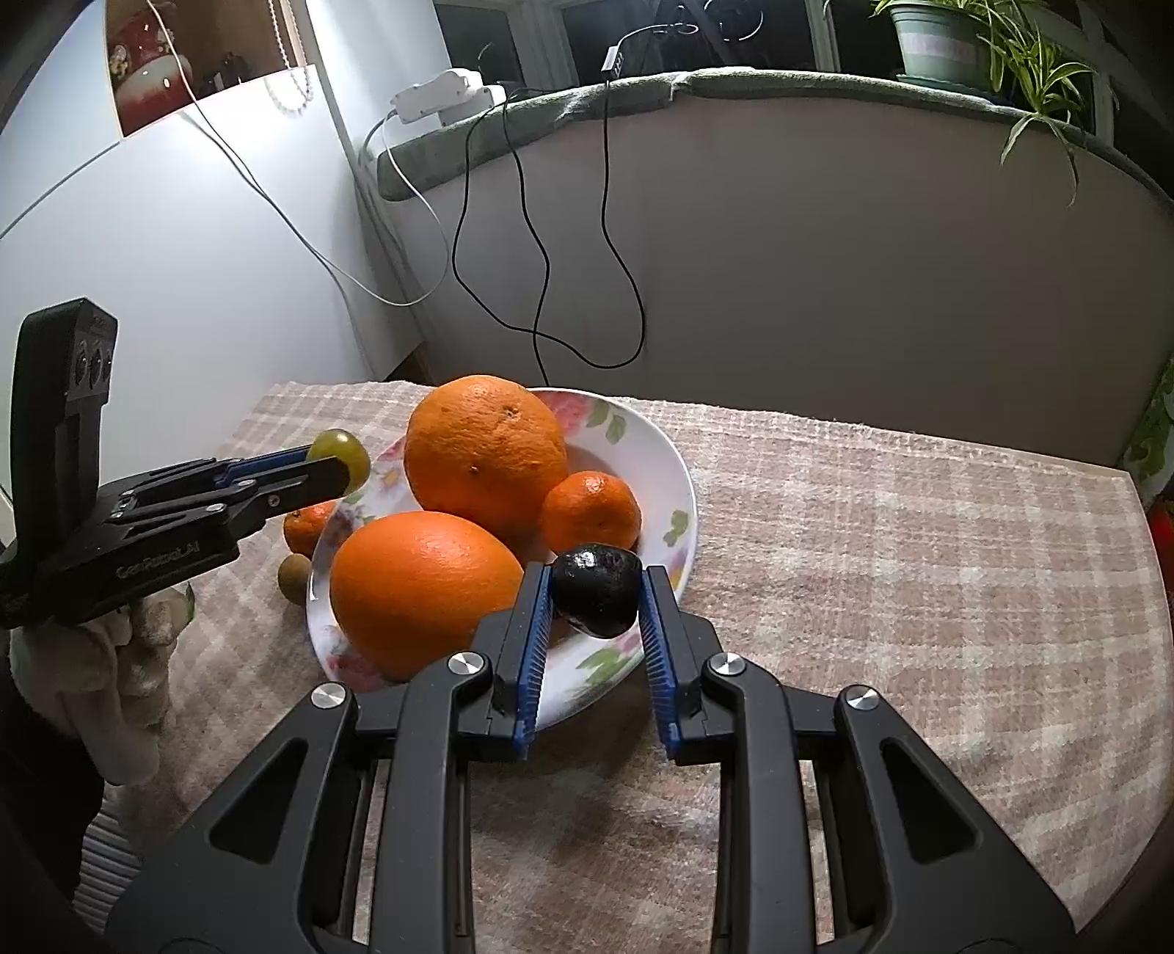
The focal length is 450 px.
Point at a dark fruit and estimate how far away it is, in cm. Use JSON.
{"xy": [596, 589], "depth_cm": 11.0}
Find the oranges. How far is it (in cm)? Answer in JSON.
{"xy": [423, 588], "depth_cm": 12.7}
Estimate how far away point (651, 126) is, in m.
0.358
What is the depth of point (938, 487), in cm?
17.7
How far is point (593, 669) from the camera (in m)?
0.134
